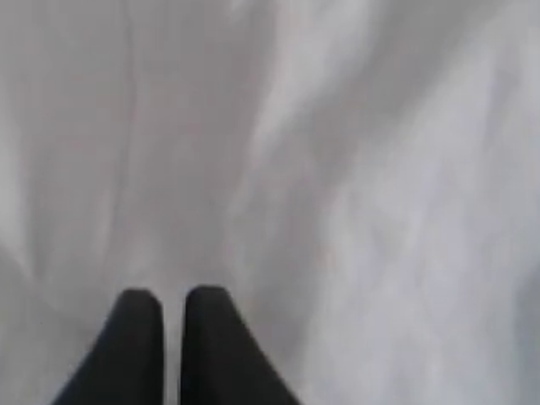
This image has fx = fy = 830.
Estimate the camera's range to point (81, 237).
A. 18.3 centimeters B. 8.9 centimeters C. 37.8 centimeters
A
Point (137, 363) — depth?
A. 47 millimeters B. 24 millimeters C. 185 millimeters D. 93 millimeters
D
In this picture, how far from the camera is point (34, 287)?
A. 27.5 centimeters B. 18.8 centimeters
B
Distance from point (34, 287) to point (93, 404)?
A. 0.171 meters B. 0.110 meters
B
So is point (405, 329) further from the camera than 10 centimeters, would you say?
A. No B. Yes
B
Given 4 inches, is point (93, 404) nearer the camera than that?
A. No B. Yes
B
